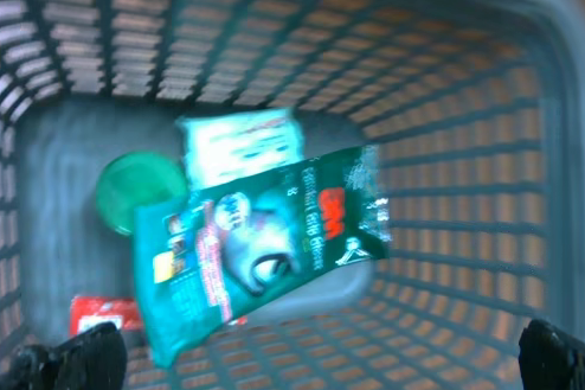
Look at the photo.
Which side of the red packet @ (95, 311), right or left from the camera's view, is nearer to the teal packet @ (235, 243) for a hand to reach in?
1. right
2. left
1
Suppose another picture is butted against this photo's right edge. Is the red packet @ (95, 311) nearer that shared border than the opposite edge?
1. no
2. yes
1
